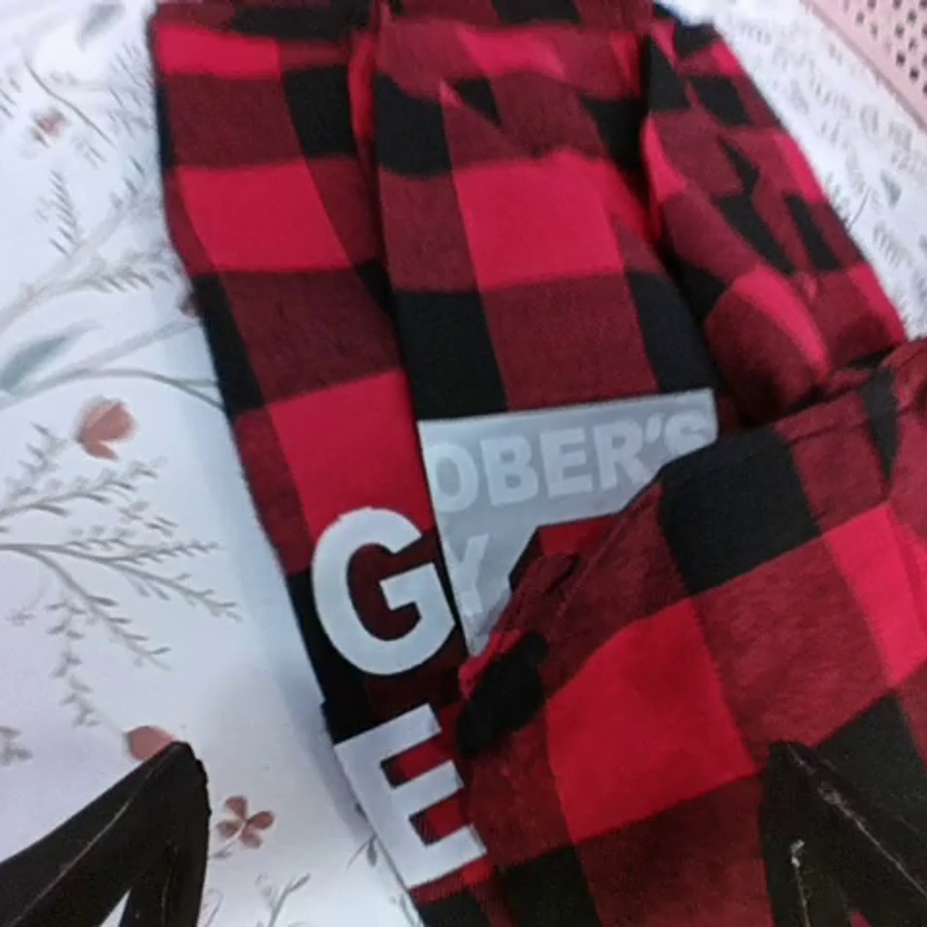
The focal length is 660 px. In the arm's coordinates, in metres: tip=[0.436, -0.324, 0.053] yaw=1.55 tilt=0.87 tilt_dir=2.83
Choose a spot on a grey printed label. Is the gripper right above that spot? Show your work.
Grey printed label: at (512, 474)
Where the gripper would land: (427, 766)
Gap right in the picture ≈ 0.019 m
Gap up in the picture ≈ 0.065 m
Picture right, in the arm's axes = (cos(yaw), sin(yaw)) = (cos(1.55), sin(1.55)) = (0.021, 1.000)
Picture up, in the arm's axes = (-sin(yaw), cos(yaw)) = (-1.000, 0.021)
Move = gap right · picture right + gap up · picture up = 0.019 · (0.021, 1.000) + 0.065 · (-1.000, 0.021) = (-0.065, 0.020) m
Goal = tip + move = (0.436, -0.324) + (-0.065, 0.020) = (0.371, -0.304) m
Distance to move = √((-0.065)² + 0.020²) = 0.068 m
Lined up (within 0.02 m)? 0.068 ≥ 0.02, so no
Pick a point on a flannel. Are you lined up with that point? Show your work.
Flannel: at (485, 213)
Where the gripper would land: (427, 766)
Gap right in the picture ≈ 0.008 m
Gap up in the picture ≈ 0.133 m
Picture right, in the arm's axes = (cos(yaw), sin(yaw)) = (cos(1.55), sin(1.55)) = (0.021, 1.000)
Picture up, in the arm's axes = (-sin(yaw), cos(yaw)) = (-1.000, 0.021)
Move = gap right · picture right + gap up · picture up = 0.008 · (0.021, 1.000) + 0.133 · (-1.000, 0.021) = (-0.133, 0.011) m
Goal = tip + move = (0.436, -0.324) + (-0.133, 0.011) = (0.303, -0.313) m
Distance to move = √((-0.133)² + 0.011²) = 0.133 m
Lined up (within 0.02 m)? 0.133 ≥ 0.02, so no
